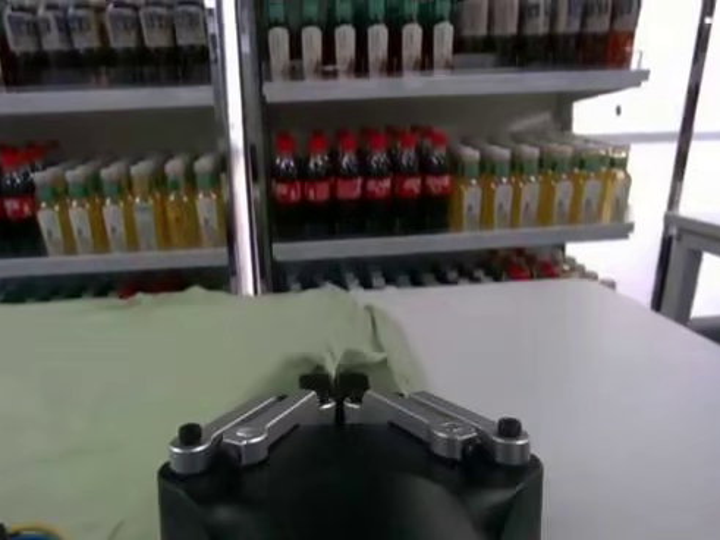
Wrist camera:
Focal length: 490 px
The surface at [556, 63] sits 117.4 centimeters from the camera.
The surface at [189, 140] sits 136.8 centimeters from the camera.
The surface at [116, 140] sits 133.1 centimeters from the camera.
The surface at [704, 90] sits 181.9 centimeters from the camera.
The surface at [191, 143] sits 137.2 centimeters from the camera.
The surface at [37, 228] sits 107.6 centimeters from the camera.
